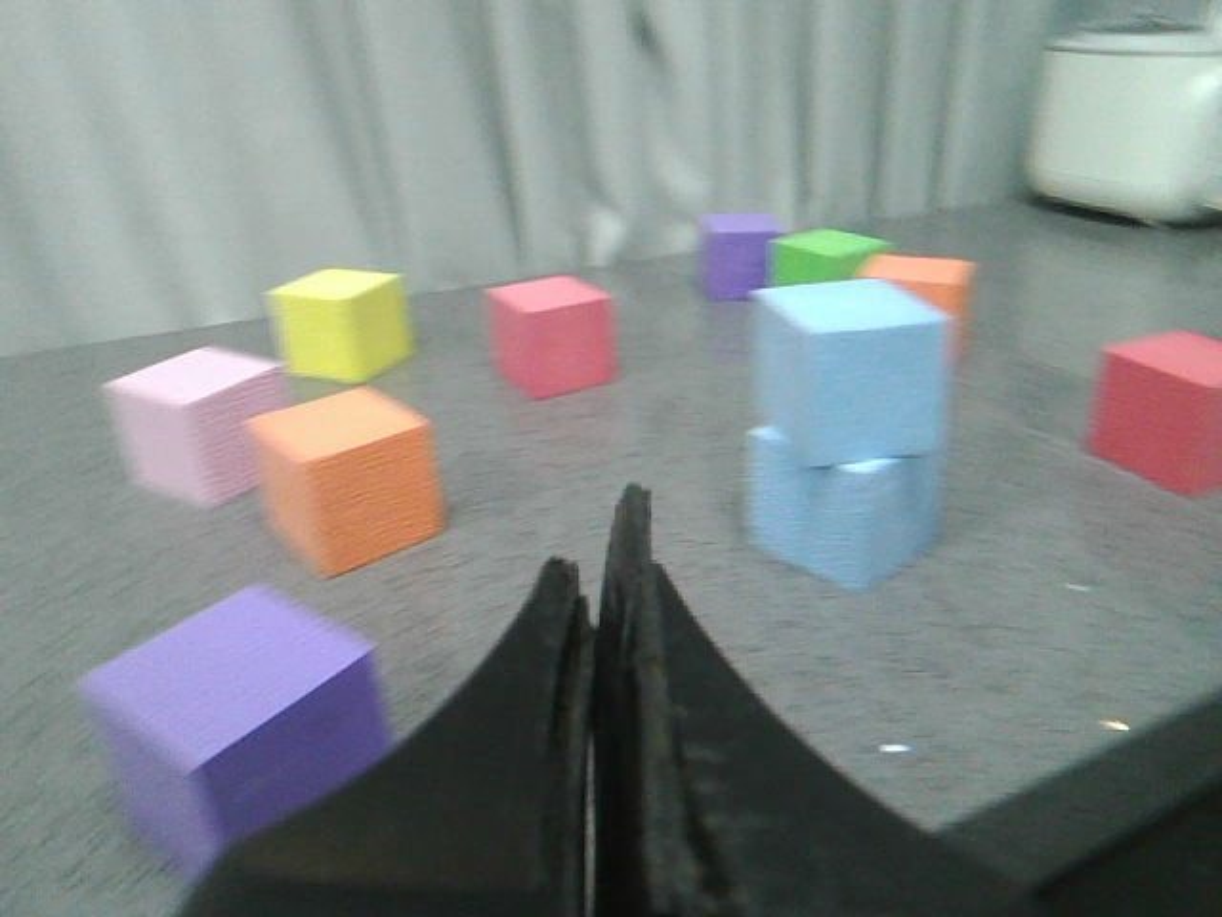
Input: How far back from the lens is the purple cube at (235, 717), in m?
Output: about 0.258 m
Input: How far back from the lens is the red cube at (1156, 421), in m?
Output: about 0.475 m
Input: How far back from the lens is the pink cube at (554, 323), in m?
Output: about 0.589 m
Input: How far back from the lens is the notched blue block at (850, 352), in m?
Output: about 0.365 m
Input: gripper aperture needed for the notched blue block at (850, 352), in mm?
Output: about 81 mm
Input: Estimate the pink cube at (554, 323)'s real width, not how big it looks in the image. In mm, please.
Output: about 84 mm
